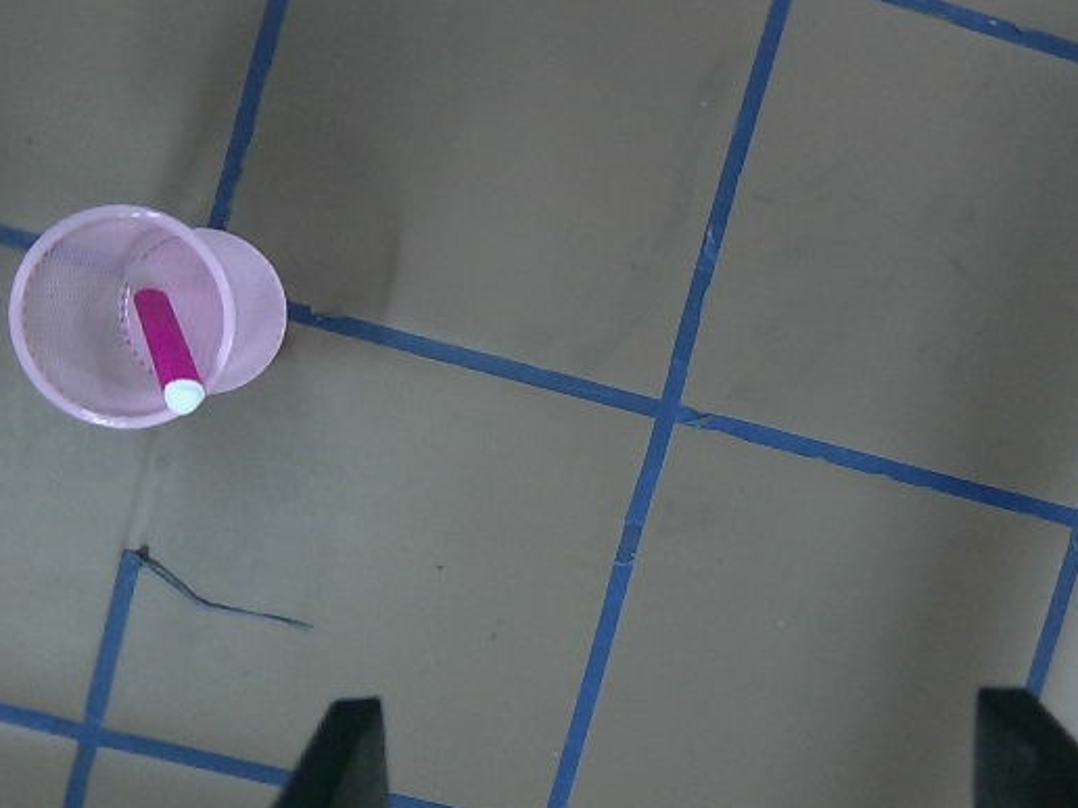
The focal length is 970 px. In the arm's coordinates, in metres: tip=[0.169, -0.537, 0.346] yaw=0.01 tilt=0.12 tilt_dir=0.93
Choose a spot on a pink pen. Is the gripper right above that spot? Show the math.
Pink pen: at (176, 374)
Going straight down, the gripper lands at: (580, 465)
Offset right in the image ≈ -0.165 m
Offset up in the image ≈ 0.054 m
Image right, in the arm's axes = (cos(yaw), sin(yaw)) = (cos(0.01), sin(0.01)) = (1.000, 0.010)
Image up, in the arm's axes = (-sin(yaw), cos(yaw)) = (-0.010, 1.000)
Move = offset right × image right + offset up × image up = -0.165 × (1.000, 0.010) + 0.054 × (-0.010, 1.000) = (-0.166, 0.052) m
Target = tip + move = (0.169, -0.537) + (-0.166, 0.052) = (0.003, -0.485) m
Distance to move = √((-0.166)² + 0.052²) = 0.174 m
Lined up (within 0.02 m)? 0.174 ≥ 0.02, so no
